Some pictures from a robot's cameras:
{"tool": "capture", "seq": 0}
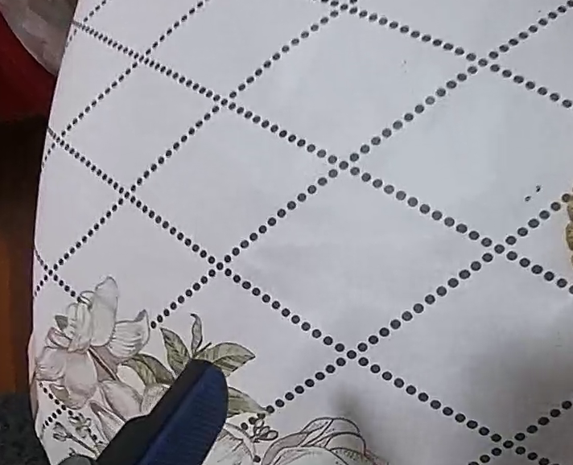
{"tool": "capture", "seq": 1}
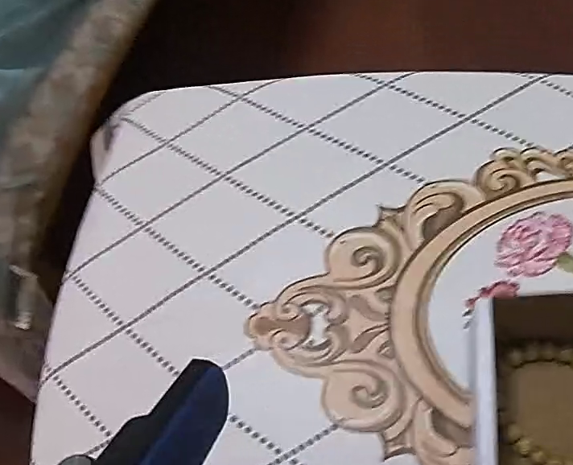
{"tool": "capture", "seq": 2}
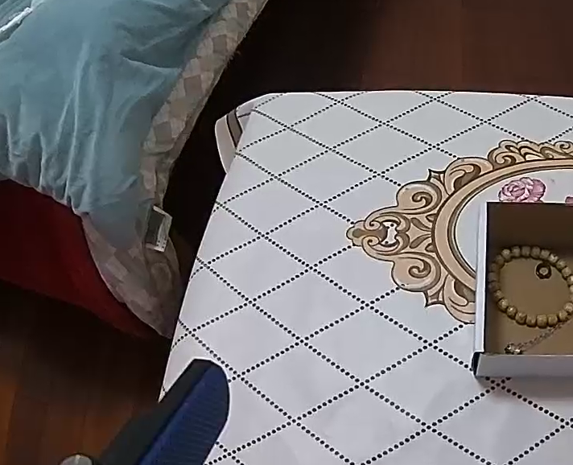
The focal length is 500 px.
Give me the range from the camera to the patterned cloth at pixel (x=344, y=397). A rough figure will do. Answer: Estimated at 15 inches.
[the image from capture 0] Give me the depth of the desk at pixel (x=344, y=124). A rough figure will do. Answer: 7 inches, roughly.
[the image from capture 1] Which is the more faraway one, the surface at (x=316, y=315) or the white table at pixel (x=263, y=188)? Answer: Farther: the white table at pixel (x=263, y=188)
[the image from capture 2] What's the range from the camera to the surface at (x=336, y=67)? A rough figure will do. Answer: Maybe 49 inches.
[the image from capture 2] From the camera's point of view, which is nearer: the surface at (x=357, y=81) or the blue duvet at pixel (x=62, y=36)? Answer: The blue duvet at pixel (x=62, y=36), by the look of it.
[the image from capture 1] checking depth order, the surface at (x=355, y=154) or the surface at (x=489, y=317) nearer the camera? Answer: The surface at (x=489, y=317) is nearer the lens.
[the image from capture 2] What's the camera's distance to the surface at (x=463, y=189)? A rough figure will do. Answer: Roughly 17 inches from the viewpoint.
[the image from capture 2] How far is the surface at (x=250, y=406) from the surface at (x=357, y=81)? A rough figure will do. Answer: About 39 inches.
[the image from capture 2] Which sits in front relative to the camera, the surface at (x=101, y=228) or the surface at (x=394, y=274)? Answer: I'd say the surface at (x=394, y=274).
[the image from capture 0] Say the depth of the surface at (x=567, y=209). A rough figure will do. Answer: Roughly 6 inches.
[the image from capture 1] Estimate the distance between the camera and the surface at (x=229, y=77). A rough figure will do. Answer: Close to 42 inches.
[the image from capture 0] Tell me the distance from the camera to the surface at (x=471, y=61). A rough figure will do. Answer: Approximately 6 inches.
